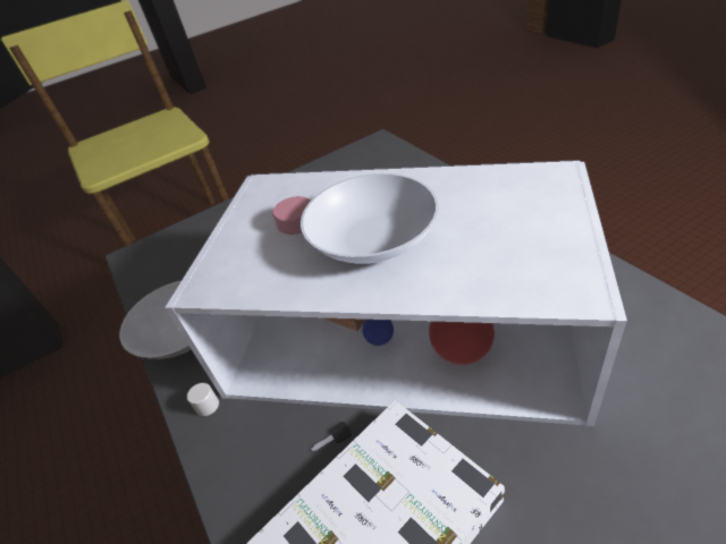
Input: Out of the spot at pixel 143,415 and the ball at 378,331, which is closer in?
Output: ball at 378,331
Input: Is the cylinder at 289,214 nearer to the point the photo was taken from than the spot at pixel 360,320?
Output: Yes.
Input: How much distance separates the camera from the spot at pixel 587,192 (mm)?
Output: 567
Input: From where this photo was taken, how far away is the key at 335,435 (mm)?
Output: 585
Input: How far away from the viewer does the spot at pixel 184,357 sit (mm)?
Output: 720
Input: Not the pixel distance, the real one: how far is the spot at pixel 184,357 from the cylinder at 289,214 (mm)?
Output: 294
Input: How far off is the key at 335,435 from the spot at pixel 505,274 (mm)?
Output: 279
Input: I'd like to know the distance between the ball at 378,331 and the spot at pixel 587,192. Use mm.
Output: 303
